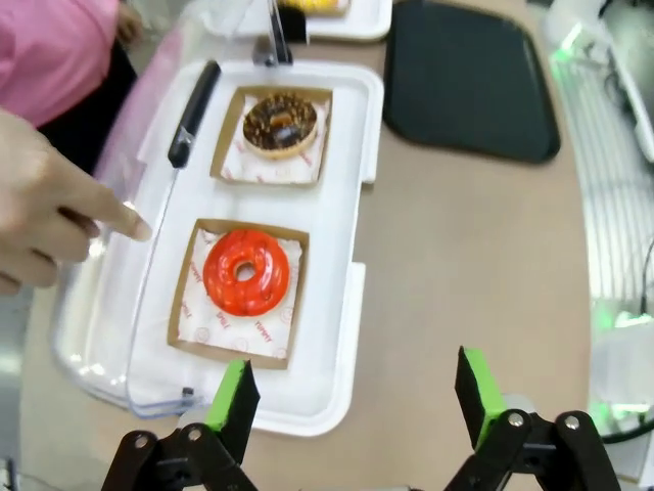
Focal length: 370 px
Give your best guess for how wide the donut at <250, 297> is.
Around 9.0 cm across.
